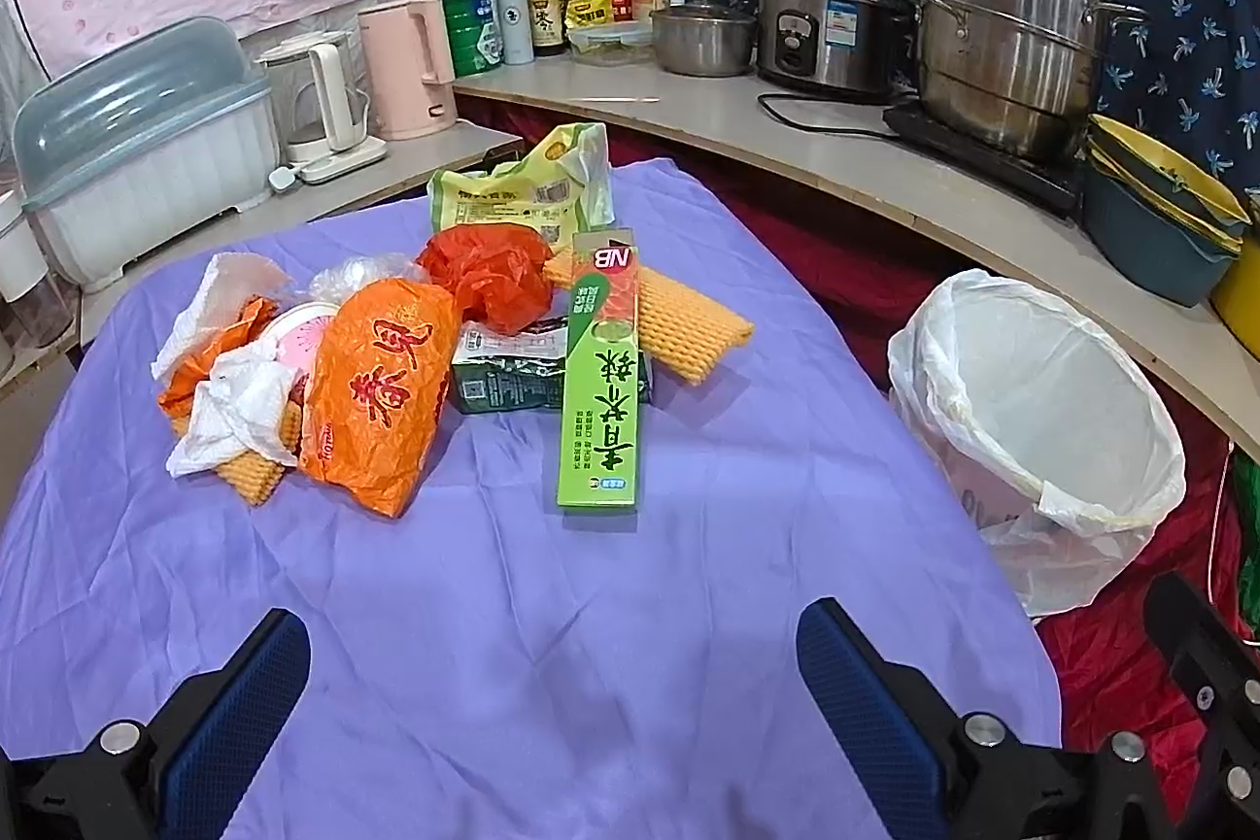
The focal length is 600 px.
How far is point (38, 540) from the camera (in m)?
0.318
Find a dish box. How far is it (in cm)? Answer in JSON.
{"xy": [149, 152], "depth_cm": 59.4}
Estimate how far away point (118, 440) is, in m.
0.384
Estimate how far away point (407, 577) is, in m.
0.293
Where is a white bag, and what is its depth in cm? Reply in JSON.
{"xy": [1042, 423], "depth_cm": 42.2}
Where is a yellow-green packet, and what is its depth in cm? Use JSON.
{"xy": [522, 186], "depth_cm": 46.8}
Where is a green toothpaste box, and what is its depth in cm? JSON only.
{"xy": [603, 376], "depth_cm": 30.9}
